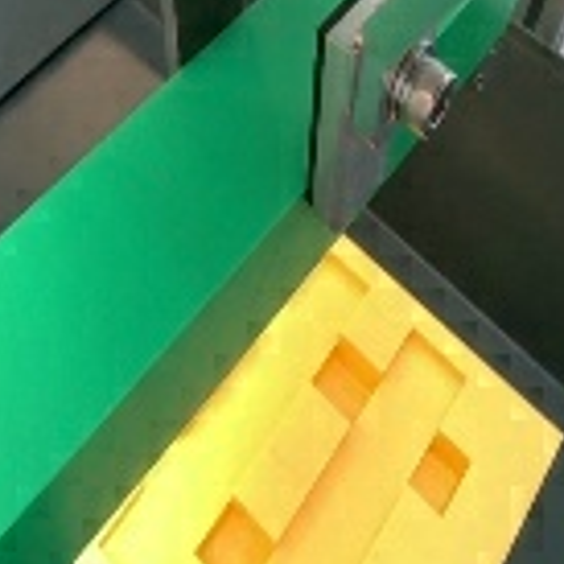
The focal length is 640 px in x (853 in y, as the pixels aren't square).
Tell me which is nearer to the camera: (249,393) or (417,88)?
(417,88)

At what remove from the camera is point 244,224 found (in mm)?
139

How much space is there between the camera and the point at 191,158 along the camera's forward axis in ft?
0.48

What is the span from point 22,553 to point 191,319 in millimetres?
46

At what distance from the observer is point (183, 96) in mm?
153

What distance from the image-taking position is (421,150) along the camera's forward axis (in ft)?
1.45

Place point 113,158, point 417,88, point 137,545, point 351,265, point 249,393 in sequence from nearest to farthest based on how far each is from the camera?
point 417,88
point 113,158
point 137,545
point 249,393
point 351,265

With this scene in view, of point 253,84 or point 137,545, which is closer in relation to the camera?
point 253,84

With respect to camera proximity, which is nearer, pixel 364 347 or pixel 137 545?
pixel 137 545

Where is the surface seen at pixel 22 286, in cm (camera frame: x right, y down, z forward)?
(-5.3, 0.1, 12.9)

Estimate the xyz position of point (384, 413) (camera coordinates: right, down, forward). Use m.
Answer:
(0.063, 0.061, 0.404)

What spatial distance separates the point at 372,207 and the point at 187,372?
1.274ft

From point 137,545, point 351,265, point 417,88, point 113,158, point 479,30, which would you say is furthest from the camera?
point 351,265

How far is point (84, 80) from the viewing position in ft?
1.80

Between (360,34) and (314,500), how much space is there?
295 millimetres

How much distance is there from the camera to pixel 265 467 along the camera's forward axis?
37.2 centimetres

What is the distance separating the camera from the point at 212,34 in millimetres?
163

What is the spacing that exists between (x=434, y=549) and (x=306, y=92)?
0.26 m

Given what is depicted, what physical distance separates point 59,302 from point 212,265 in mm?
32

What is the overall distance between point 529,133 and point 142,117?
287mm

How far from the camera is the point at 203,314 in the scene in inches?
5.23

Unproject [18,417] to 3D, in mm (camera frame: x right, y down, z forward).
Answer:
(-49, 19, 117)

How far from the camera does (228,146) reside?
0.15 metres
